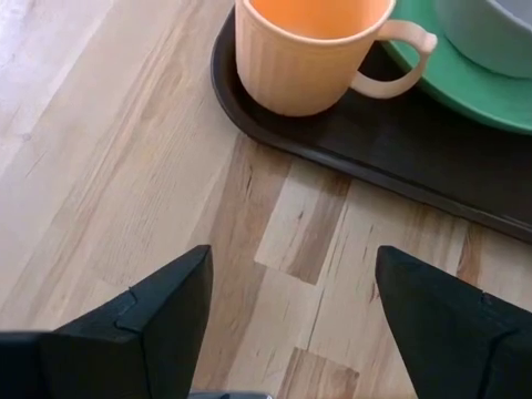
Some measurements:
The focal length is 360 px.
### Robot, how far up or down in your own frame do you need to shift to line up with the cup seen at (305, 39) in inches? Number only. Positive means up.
2.8

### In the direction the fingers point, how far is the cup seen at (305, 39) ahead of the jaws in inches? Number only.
3.8

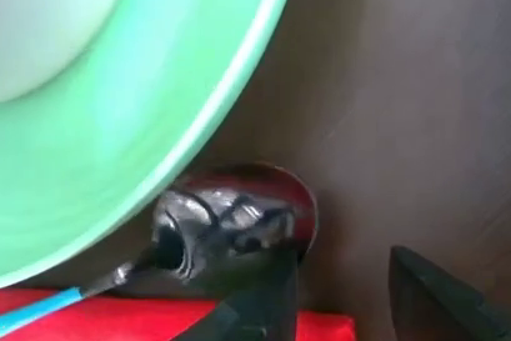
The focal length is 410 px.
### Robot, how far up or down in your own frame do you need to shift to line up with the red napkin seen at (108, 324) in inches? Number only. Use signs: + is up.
-1.4

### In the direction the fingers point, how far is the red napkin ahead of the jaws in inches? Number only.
0.8

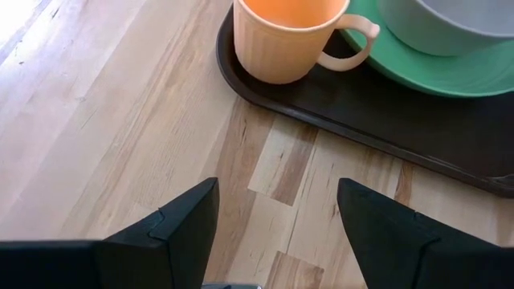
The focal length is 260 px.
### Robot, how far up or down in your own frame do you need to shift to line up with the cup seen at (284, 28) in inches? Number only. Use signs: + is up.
2.8

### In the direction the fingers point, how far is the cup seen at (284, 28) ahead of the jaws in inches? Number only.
3.8

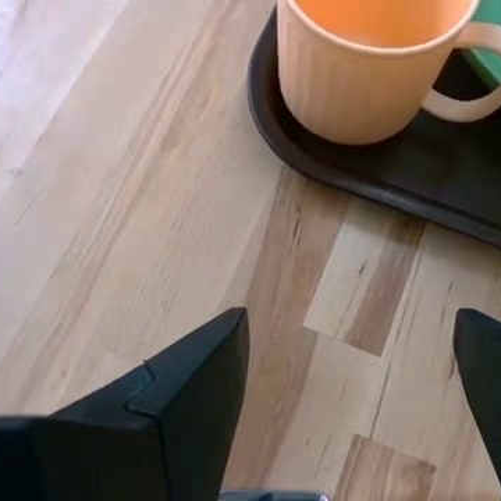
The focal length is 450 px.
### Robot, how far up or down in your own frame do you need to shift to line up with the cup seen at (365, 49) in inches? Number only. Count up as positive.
2.8

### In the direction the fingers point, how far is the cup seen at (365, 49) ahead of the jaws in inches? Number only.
3.8

